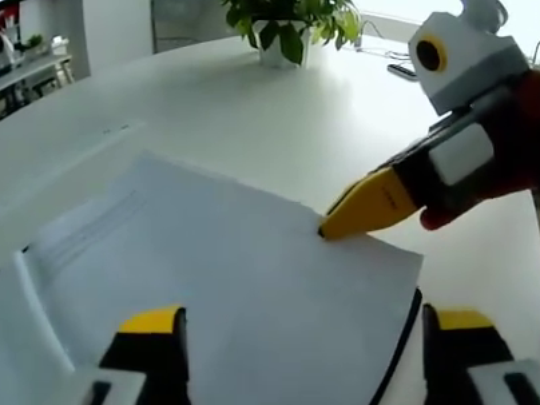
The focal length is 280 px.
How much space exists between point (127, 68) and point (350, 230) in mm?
921

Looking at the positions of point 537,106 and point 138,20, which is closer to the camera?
point 537,106

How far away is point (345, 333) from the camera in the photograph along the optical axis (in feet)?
0.495

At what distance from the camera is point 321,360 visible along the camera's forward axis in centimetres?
14.2

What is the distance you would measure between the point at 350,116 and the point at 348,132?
6.2 centimetres

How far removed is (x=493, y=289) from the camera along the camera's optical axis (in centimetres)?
17.4

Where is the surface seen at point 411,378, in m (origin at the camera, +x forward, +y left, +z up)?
(0.135, -0.083, -0.114)

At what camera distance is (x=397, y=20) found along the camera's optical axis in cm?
163.5

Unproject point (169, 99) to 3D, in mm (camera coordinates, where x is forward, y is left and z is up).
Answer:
(495, 199, 193)

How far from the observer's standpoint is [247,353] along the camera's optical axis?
148 millimetres

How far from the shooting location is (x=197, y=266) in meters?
0.198

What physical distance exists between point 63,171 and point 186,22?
3.072m

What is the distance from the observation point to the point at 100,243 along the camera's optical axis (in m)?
0.211

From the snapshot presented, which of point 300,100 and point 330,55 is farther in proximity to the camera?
point 330,55

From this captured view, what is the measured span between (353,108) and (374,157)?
15.9 centimetres

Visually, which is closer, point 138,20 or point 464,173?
point 464,173

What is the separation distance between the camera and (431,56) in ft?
0.484
